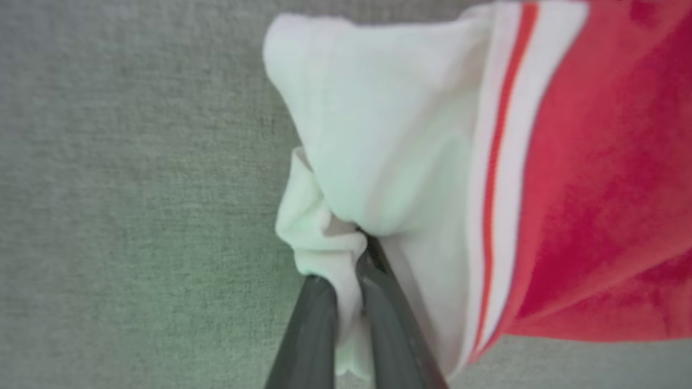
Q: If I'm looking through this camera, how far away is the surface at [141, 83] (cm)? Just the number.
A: 6.8
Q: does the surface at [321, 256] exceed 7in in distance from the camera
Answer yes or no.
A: No.
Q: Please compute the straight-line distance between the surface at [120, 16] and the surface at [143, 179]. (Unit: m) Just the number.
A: 0.039
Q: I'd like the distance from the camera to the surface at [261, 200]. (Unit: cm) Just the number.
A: 7.9
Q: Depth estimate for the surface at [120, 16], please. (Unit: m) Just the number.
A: 0.063
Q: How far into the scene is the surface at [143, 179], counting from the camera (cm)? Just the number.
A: 7.6
